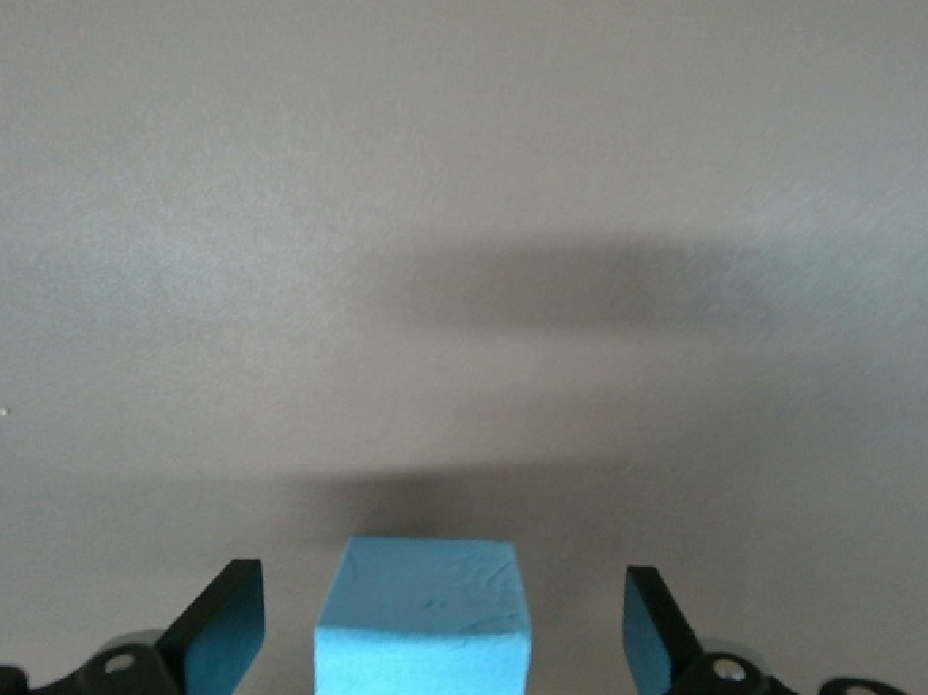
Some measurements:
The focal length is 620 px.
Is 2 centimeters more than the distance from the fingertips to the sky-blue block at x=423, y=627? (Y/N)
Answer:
Y.
